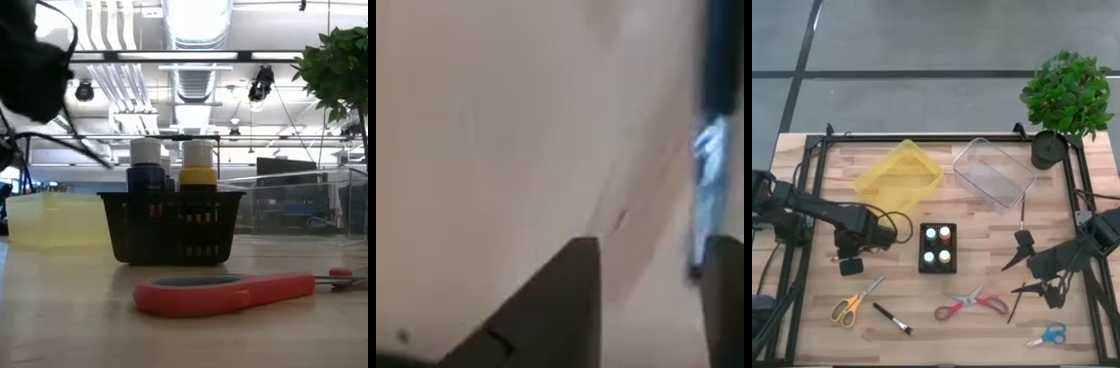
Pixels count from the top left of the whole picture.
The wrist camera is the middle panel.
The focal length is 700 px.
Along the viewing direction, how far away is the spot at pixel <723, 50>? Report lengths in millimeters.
117 millimeters.

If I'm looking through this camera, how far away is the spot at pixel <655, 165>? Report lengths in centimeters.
I'd say 14.0 centimeters.

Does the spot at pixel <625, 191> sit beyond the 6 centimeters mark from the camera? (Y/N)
Y

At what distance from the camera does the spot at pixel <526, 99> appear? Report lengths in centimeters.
Roughly 13.0 centimeters from the viewpoint.

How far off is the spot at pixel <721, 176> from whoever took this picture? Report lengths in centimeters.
14.0 centimeters or so.

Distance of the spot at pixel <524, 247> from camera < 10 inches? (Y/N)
Y

